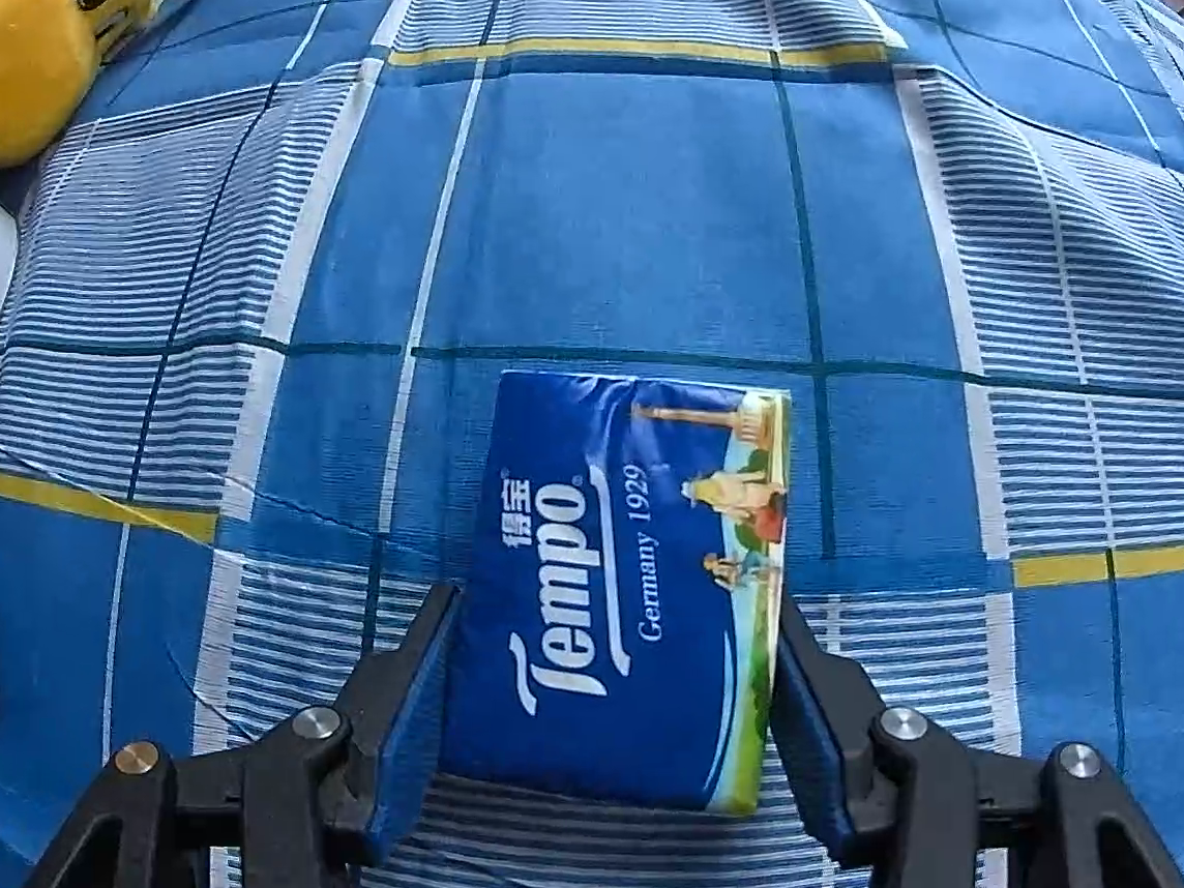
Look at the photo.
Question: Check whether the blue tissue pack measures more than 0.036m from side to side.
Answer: yep

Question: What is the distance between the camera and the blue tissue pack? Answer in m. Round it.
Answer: 0.10

